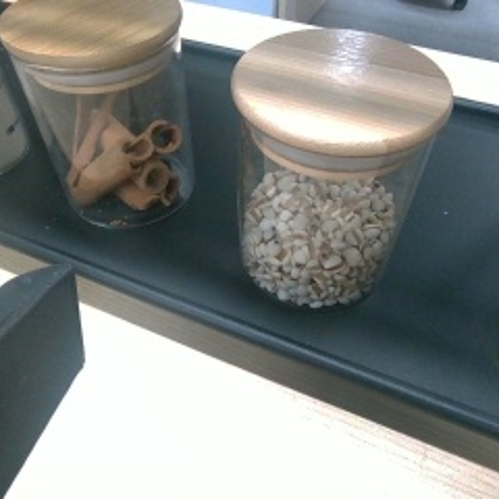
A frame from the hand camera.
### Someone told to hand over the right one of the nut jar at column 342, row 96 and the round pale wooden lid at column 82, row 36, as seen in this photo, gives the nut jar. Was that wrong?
No

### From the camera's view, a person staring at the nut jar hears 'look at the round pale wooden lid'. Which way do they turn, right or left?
Left

